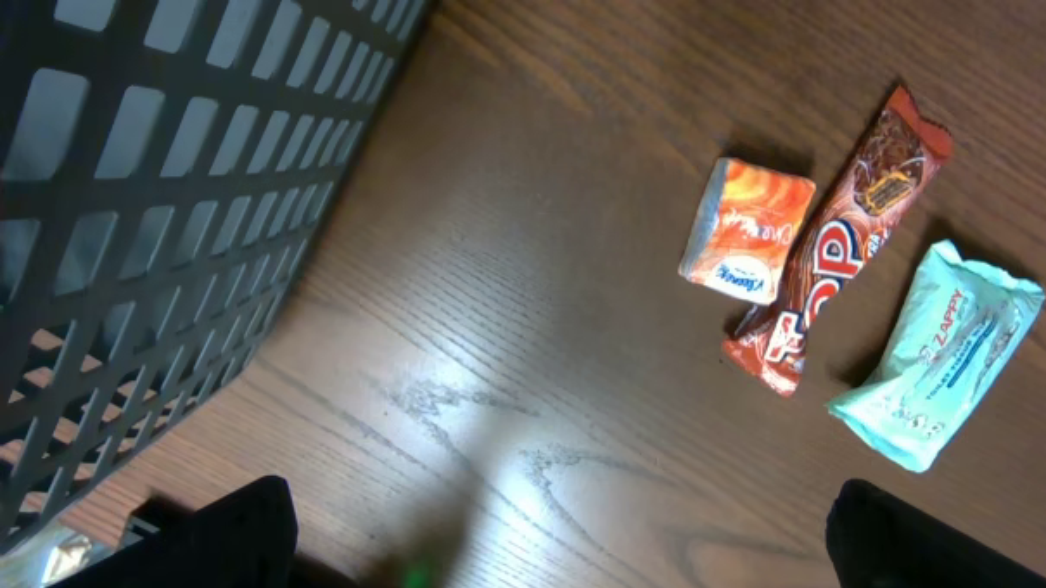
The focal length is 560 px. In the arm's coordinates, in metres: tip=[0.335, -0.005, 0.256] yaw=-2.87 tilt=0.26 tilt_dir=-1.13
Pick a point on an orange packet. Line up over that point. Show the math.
Orange packet: at (754, 201)
Going straight down, the gripper lands at: (575, 279)
Offset right in the image ~ 0.099 m
Offset up in the image ~ 0.050 m
Image right, in the arm's axes = (cos(yaw), sin(yaw)) = (cos(-2.87), sin(-2.87)) = (-0.963, -0.268)
Image up, in the arm's axes = (-sin(yaw), cos(yaw)) = (0.268, -0.963)
Move = offset right * image right + offset up * image up = 0.099 * (-0.963, -0.268) + 0.050 * (0.268, -0.963) = (-0.082, -0.075) m
Goal = tip + move = (0.335, -0.005) + (-0.082, -0.075) = (0.253, -0.080) m
Distance to move = sqrt((-0.082)**2 + (-0.075)**2) = 0.111 m
Lined up before moving (within 0.02 m)? 0.111 >= 0.02, so no
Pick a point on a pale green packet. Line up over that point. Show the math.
Pale green packet: at (970, 308)
Going straight down, the gripper lands at: (575, 279)
Offset right in the image ~ 0.219 m
Offset up in the image ~ -0.006 m
Image right, in the arm's axes = (cos(yaw), sin(yaw)) = (cos(-2.87), sin(-2.87)) = (-0.963, -0.268)
Image up, in the arm's axes = (-sin(yaw), cos(yaw)) = (0.268, -0.963)
Move = offset right * image right + offset up * image up = 0.219 * (-0.963, -0.268) + (-0.006) * (0.268, -0.963) = (-0.213, -0.053) m
Goal = tip + move = (0.335, -0.005) + (-0.213, -0.053) = (0.122, -0.058) m
Distance to move = sqrt((-0.213)**2 + (-0.053)**2) = 0.219 m
Lined up before moving (within 0.02 m)? 0.219 >= 0.02, so no
